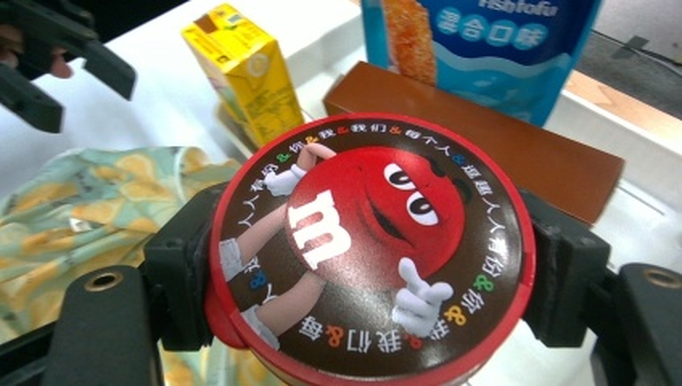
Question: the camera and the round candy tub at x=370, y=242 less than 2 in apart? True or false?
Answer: false

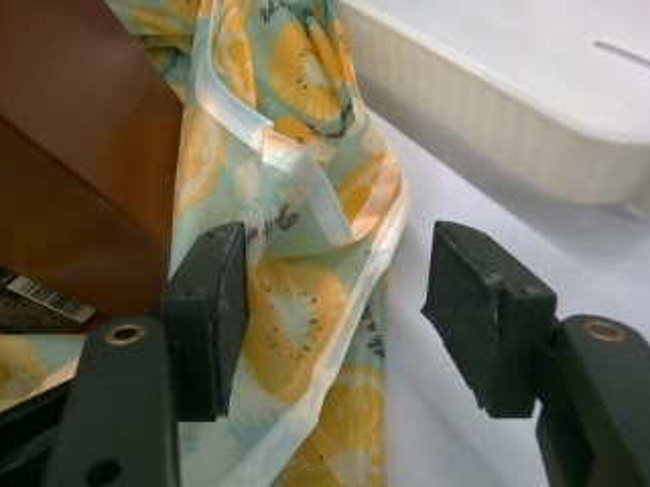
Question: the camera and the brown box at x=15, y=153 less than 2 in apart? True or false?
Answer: false

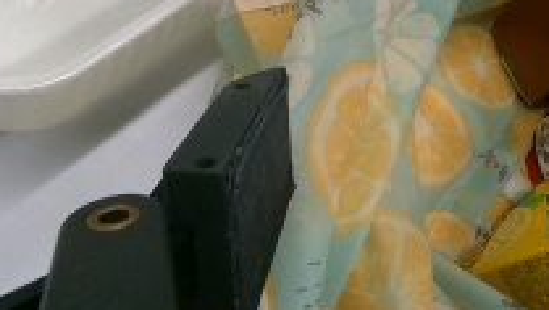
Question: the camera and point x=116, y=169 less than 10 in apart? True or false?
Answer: true

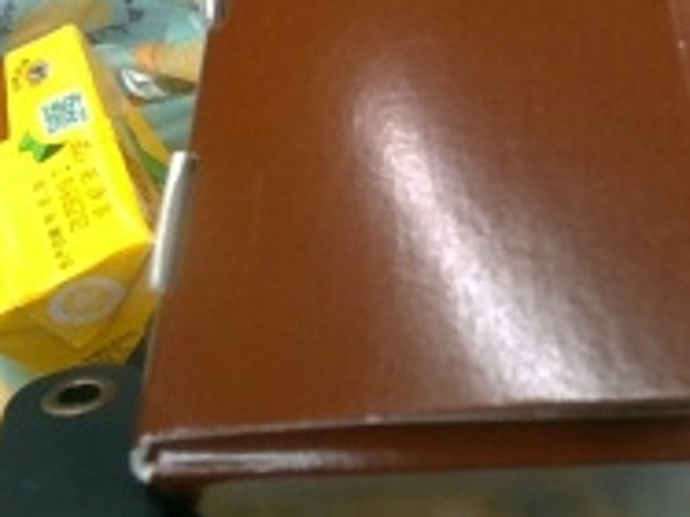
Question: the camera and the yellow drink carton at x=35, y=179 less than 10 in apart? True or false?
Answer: true

